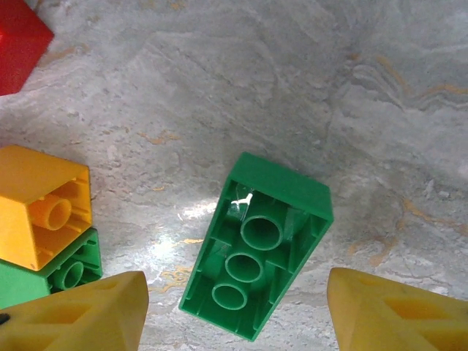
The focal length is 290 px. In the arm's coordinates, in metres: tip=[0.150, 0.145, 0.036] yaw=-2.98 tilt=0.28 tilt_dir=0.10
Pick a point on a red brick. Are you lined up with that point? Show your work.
Red brick: pixel (18, 44)
Spot straight below the gripper: (241, 273)
Offset right in the image ≈ -0.075 m
Offset up in the image ≈ 0.073 m
Image right, in the arm's axes = (cos(yaw), sin(yaw)) = (cos(-2.98), sin(-2.98)) = (-0.987, -0.161)
Image up, in the arm's axes = (-sin(yaw), cos(yaw)) = (0.161, -0.987)
Move = offset right * image right + offset up * image up = -0.075 * (-0.987, -0.161) + 0.073 * (0.161, -0.987) = (0.086, -0.060) m
Target = tip + move = (0.150, 0.145) + (0.086, -0.060) = (0.236, 0.085) m
Distance to move = sqrt(0.086^2 + (-0.060)^2) = 0.105 m
Lined up (within 0.02 m)? 0.105 >= 0.02, so no
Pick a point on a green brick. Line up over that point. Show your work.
Green brick: pixel (256, 256)
Spot straight below the gripper: (241, 273)
Offset right in the image ≈ 0.004 m
Offset up in the image ≈ 0.008 m
Image right, in the arm's axes = (cos(yaw), sin(yaw)) = (cos(-2.98), sin(-2.98)) = (-0.987, -0.161)
Image up, in the arm's axes = (-sin(yaw), cos(yaw)) = (0.161, -0.987)
Move = offset right * image right + offset up * image up = 0.004 * (-0.987, -0.161) + 0.008 * (0.161, -0.987) = (-0.003, -0.009) m
Target = tip + move = (0.150, 0.145) + (-0.003, -0.009) = (0.147, 0.136) m
Distance to move = sqrt((-0.003)^2 + (-0.009)^2) = 0.009 m
Lined up before moving (within 0.02 m)? 0.009 < 0.02, so yes
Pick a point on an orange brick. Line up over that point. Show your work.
Orange brick: pixel (44, 212)
Spot straight below the gripper: (241, 273)
Offset right in the image ≈ -0.076 m
Offset up in the image ≈ 0.015 m
Image right, in the arm's axes = (cos(yaw), sin(yaw)) = (cos(-2.98), sin(-2.98)) = (-0.987, -0.161)
Image up, in the arm's axes = (-sin(yaw), cos(yaw)) = (0.161, -0.987)
Move = offset right * image right + offset up * image up = -0.076 * (-0.987, -0.161) + 0.015 * (0.161, -0.987) = (0.077, -0.003) m
Target = tip + move = (0.150, 0.145) + (0.077, -0.003) = (0.227, 0.142) m
Distance to move = sqrt(0.077^2 + (-0.003)^2) = 0.077 m
Lined up before moving (within 0.02 m)? 0.077 >= 0.02, so no
